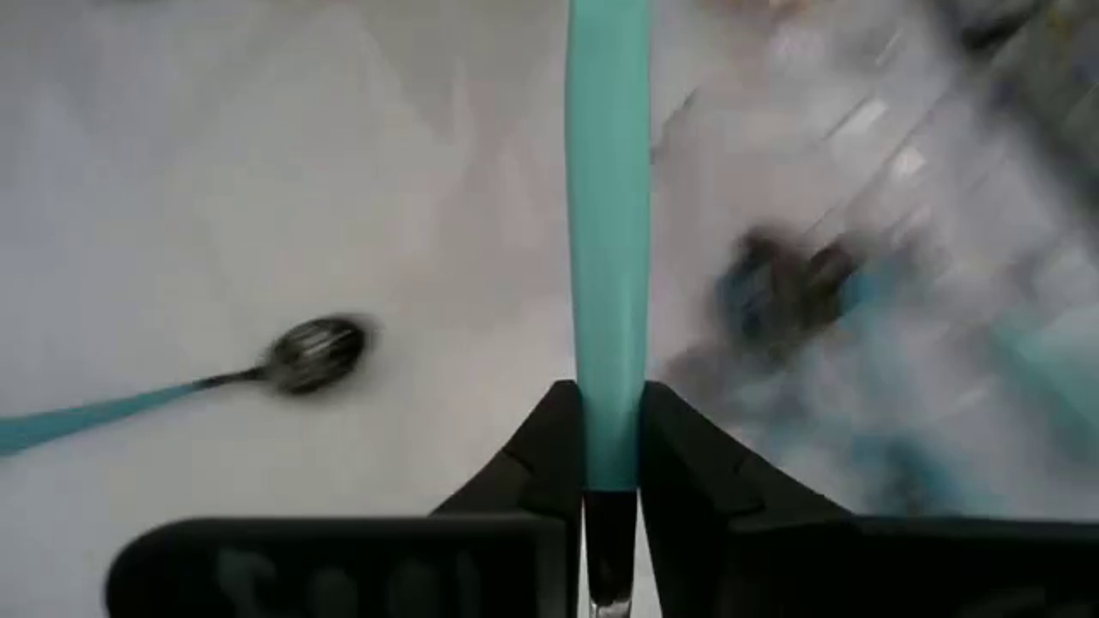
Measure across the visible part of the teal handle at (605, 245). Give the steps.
Physical size ≈ 1.3 cm
Endpoints: (571, 245), (649, 245)
Size in pixels = 649 - 571 = 78 px
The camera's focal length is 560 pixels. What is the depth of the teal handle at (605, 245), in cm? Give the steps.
Distance = focal length · physical size / size in pixels = 560 · 1.3 / 78 = 9.3 cm
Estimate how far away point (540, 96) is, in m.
0.374
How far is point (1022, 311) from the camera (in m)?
0.373
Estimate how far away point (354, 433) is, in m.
0.250
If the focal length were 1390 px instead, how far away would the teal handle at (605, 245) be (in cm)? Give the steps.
Distance = focal length · physical size / size in pixels = 1390 · 1.3 / 78 = 23.2 cm
